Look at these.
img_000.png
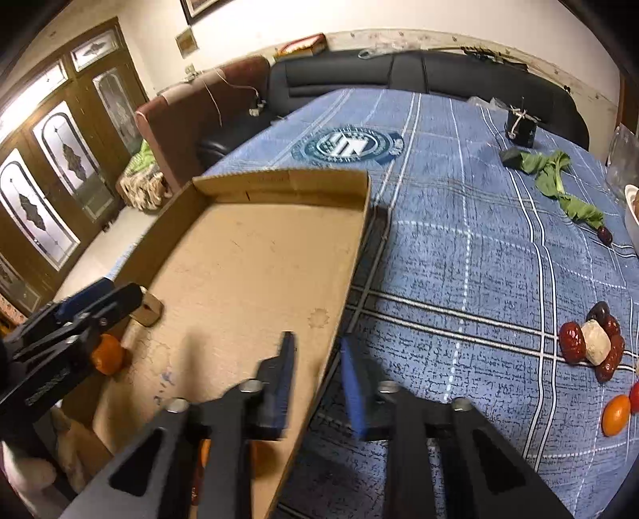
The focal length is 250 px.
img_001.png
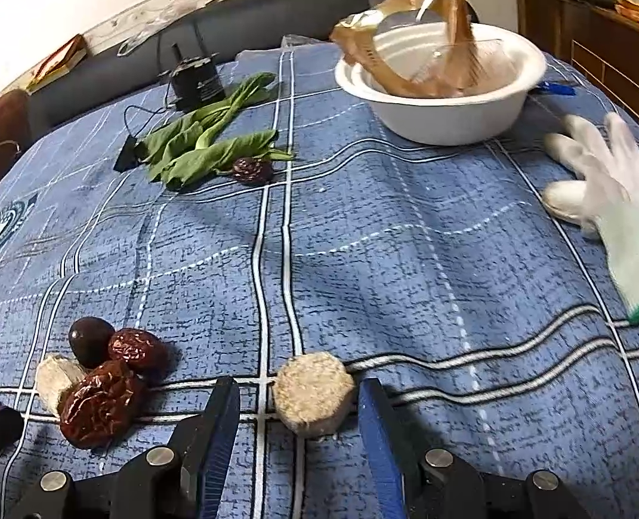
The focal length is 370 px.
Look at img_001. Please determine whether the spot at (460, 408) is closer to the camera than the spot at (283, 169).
Yes.
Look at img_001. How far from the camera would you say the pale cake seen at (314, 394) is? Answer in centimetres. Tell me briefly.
I'd estimate 11.4 cm.
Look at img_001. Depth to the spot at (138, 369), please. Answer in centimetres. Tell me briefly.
The spot at (138, 369) sits about 13.9 cm away.
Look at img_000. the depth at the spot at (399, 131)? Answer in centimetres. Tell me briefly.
Estimated at 30.6 cm.
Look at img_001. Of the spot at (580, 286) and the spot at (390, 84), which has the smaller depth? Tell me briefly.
The spot at (580, 286), I think.
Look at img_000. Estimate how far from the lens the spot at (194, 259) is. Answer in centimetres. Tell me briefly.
21.4 cm or so.
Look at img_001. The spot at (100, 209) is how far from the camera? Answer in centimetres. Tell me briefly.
26.6 cm or so.
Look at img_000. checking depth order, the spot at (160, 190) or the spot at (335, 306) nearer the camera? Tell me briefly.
Should be the spot at (335, 306).
